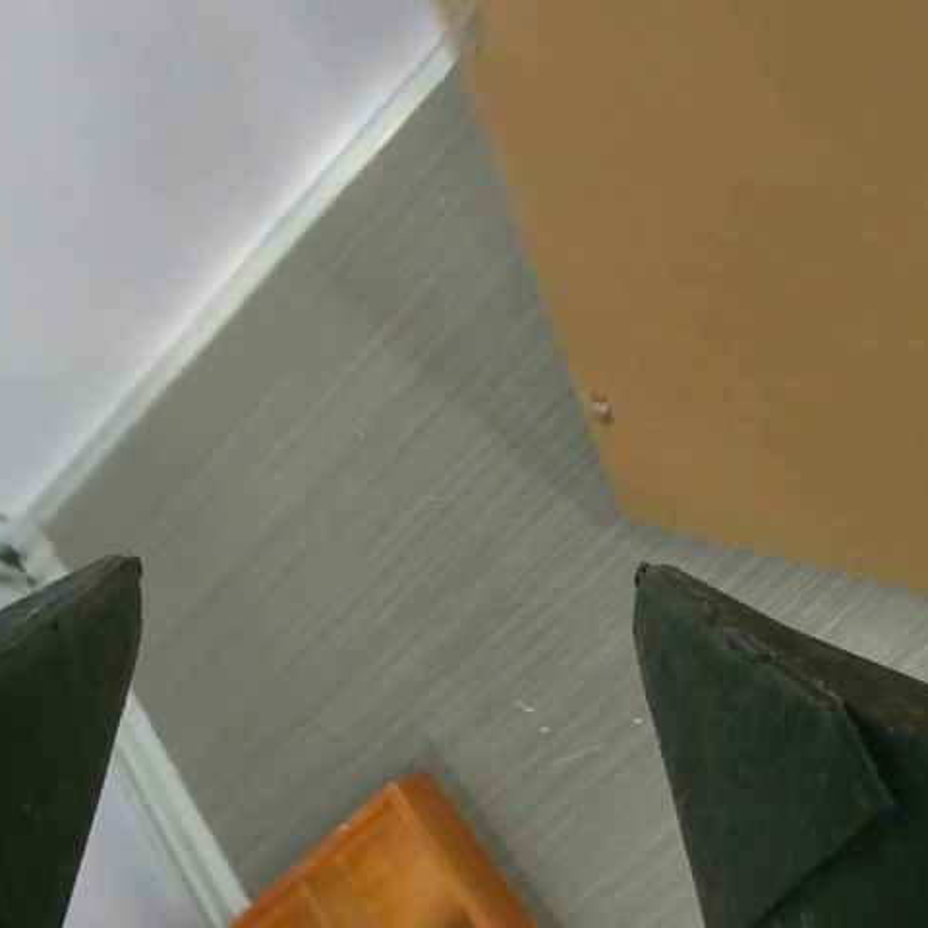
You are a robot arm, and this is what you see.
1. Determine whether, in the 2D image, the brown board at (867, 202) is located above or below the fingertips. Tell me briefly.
The brown board at (867, 202) appears above the fingertips in the 2D image.
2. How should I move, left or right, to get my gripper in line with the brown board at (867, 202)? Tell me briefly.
Right, I think.
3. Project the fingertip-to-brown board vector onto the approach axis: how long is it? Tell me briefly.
133 millimeters or so.
